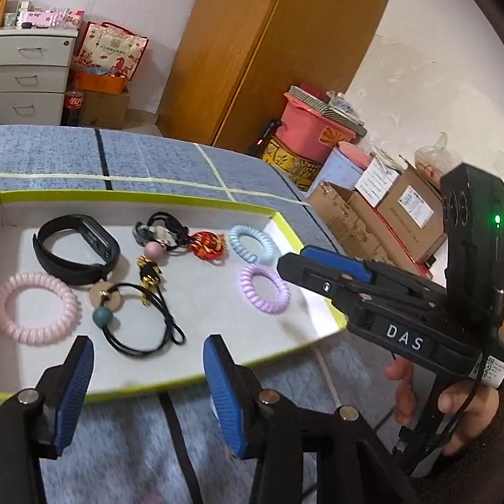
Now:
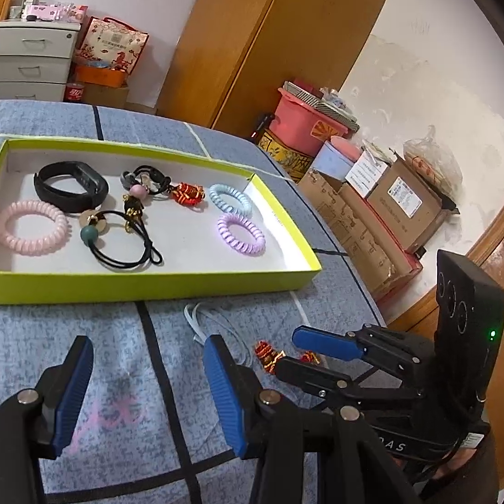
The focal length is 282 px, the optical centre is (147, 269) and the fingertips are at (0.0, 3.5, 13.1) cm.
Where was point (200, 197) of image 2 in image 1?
[221, 249]
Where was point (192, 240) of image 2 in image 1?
[214, 303]
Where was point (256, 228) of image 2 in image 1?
[280, 279]
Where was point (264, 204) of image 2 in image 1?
[286, 245]
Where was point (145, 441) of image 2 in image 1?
out of view
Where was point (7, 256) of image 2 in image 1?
[11, 348]
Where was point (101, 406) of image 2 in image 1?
out of view
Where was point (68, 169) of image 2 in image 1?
[72, 223]
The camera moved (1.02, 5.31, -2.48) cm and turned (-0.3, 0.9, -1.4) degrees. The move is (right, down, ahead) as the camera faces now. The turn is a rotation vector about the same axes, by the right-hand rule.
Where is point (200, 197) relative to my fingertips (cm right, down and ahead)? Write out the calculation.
Same point in image 1: (221, 249)
Lens distortion: small
Without the rotation = (221, 249) rotated by (0.3, -0.9, 1.4) degrees = (217, 249)
Disparity in y = 249 - 197 = 52 px
Pixels from centre = 249 - 269 = -20 px
Depth = (focal length · move down - pixels from centre · move ahead) / disparity = (282 · 5.31 - (-20) · (-2.48)) / 52 = (1497.42 - 49.6) / 52 = 1447.82 / 52 = 27.8 cm
Right of the camera ≈ 5.5 cm
Down from the camera ≈ -7.4 cm
Offset = (right, down, depth) - fingertips = (5.5, -7.4, 27.8) - (0.0, 3.5, 13.1) = (5.5, -10.9, 14.7) cm
Is that point where the fingertips would close? no
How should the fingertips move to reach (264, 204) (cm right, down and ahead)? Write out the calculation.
Same point in image 1: (286, 245)
Lens distortion: too large to triangulate
Depth by eye ≈ 29.8 cm
Right of the camera ≈ 13.5 cm
Down from the camera ≈ -7.5 cm
Offset = (right, down, depth) - fingertips = (13.5, -7.5, 29.8) - (0.0, 3.5, 13.1) = (13.5, -11.0, 16.7) cm
Is that point where the fingertips would close? no
